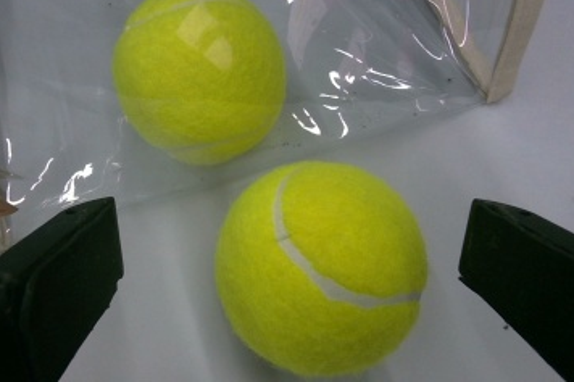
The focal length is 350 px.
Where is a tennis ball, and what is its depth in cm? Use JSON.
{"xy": [321, 261], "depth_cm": 8.4}
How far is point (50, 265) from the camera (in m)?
0.061
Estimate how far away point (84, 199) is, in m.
0.161
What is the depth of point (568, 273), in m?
0.063
